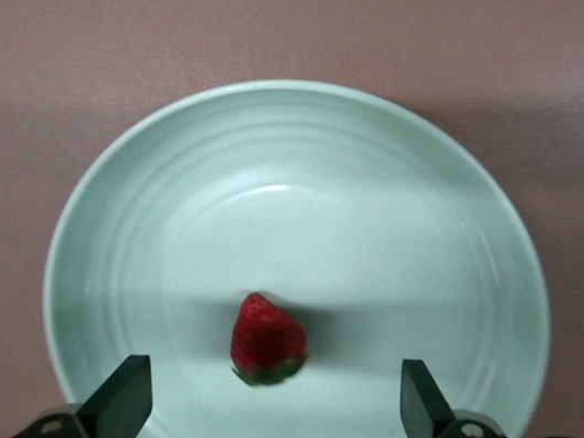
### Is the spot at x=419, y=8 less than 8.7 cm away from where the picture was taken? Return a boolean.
false

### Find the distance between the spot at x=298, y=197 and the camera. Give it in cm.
It's 17.6 cm away.

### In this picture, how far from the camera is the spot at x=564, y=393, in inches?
Approximately 7.2 in.

